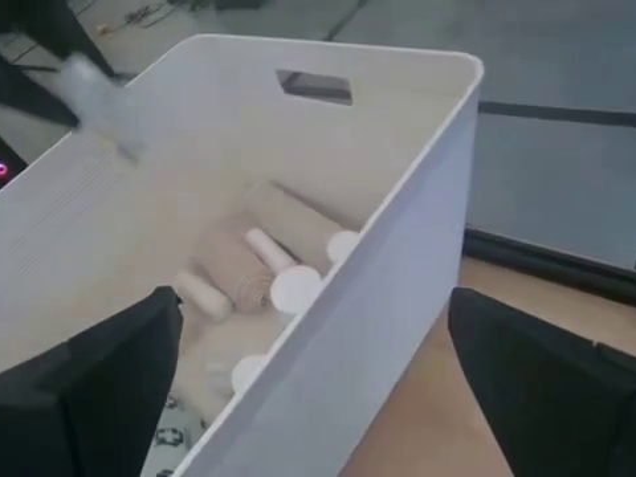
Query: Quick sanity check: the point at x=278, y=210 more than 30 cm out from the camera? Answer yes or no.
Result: yes
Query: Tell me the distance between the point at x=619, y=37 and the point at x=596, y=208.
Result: about 95 cm
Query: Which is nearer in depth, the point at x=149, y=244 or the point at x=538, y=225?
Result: the point at x=149, y=244
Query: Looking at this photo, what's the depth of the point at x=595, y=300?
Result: about 38 cm
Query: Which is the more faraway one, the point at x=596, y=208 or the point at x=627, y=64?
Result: the point at x=627, y=64
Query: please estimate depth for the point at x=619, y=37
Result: about 189 cm
